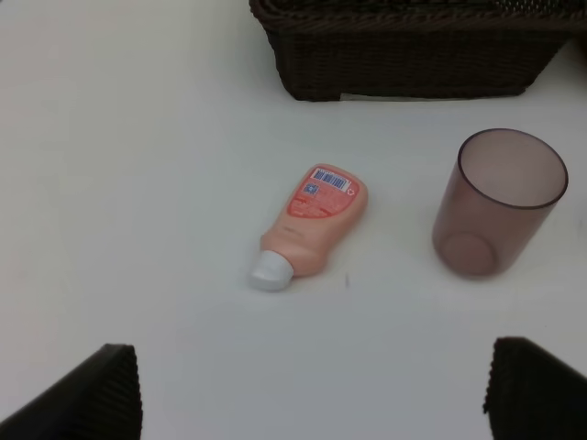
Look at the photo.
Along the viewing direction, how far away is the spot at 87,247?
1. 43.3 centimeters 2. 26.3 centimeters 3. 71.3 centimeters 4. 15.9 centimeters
1. 43.3 centimeters
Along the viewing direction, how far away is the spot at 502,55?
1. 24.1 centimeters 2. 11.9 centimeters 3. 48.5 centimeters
3. 48.5 centimeters
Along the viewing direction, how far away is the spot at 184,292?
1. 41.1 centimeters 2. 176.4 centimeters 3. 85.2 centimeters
1. 41.1 centimeters
